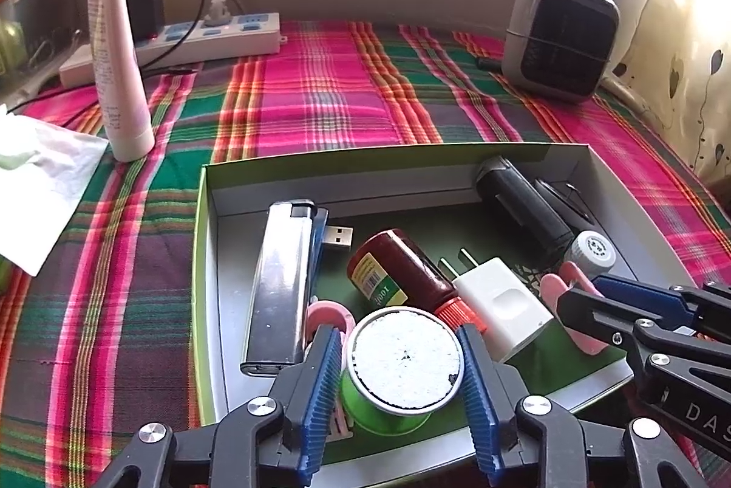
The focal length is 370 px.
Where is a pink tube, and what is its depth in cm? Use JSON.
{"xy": [112, 49], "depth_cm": 14.5}
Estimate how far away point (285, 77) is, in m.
0.298
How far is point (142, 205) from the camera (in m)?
0.178
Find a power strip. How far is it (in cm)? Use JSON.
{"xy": [201, 39], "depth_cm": 29.6}
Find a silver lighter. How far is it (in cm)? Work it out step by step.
Pixel: (278, 283)
Opposite edges: (253, 283), (312, 293)
Apparent span = √((312 − 253)² + (293 − 283)²) = 60 px
Real span ≈ 2.3 cm
Distance from the camera = focal length × real span / apparent span = 370 × 2.3 / 60 = 14.2 cm
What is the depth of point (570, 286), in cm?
17.5
